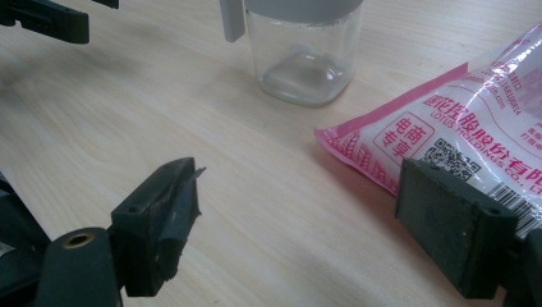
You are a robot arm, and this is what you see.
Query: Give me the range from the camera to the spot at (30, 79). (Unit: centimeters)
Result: 28.5 centimeters
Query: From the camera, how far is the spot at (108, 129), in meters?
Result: 0.225 meters
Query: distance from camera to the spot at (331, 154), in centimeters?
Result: 18.9 centimeters
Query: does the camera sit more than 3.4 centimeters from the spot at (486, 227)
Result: Yes
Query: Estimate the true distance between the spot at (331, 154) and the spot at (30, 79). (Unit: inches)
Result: 12.4 inches
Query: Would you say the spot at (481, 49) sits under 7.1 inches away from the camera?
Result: No
